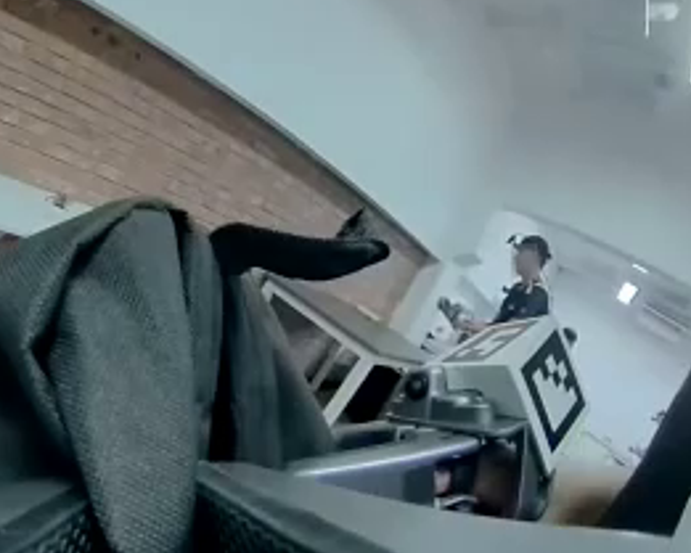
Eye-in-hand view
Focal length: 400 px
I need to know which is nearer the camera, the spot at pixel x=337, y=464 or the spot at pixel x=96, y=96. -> Going with the spot at pixel x=337, y=464.
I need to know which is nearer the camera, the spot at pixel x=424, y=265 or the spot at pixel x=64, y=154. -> Going with the spot at pixel x=64, y=154.
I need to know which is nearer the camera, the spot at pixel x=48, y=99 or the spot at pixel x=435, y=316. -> Going with the spot at pixel x=48, y=99.
